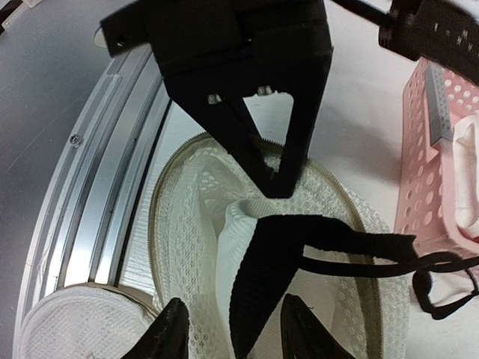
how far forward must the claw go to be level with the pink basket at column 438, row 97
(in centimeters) 8.6
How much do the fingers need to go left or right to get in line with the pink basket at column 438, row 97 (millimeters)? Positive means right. +144
